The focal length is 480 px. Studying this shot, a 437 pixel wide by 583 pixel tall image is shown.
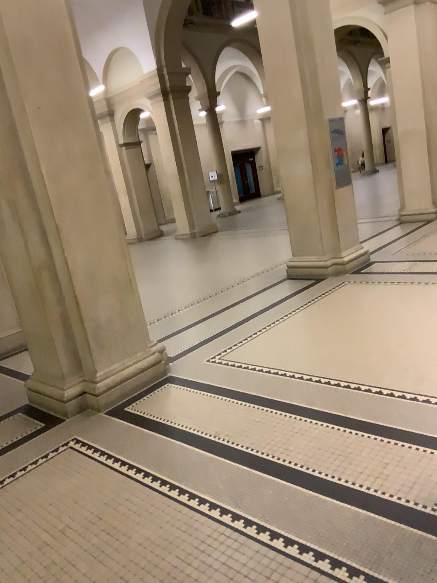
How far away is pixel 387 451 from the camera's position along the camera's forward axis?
105 inches

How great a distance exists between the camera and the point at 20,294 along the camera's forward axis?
13.3ft

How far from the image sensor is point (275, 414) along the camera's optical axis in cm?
330

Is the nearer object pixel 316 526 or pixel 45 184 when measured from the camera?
pixel 316 526

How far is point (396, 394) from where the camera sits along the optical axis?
10.7 ft

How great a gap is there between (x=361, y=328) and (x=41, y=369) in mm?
2882

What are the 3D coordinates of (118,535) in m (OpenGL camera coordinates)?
(-0.50, -1.26, -2.43)

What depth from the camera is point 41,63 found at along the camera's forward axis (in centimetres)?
356

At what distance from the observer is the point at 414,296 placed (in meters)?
4.96

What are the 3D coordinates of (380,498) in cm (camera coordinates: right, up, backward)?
(78, -102, -232)

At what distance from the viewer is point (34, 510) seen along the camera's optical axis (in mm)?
2754

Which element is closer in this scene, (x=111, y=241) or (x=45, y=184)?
(x=45, y=184)

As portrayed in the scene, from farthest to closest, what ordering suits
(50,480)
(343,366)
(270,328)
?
1. (270,328)
2. (343,366)
3. (50,480)

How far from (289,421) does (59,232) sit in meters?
2.21

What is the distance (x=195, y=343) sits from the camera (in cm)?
482

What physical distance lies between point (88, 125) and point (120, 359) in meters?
1.95

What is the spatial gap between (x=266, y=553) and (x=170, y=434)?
50.5 inches

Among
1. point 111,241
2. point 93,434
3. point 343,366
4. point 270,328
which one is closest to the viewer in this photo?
point 93,434

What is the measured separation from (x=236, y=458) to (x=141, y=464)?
0.61m

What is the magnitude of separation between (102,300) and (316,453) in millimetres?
2137

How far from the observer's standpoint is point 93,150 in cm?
392

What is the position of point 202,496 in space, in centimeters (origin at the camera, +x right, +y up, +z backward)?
(-8, -113, -259)

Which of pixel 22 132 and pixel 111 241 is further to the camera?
pixel 111 241
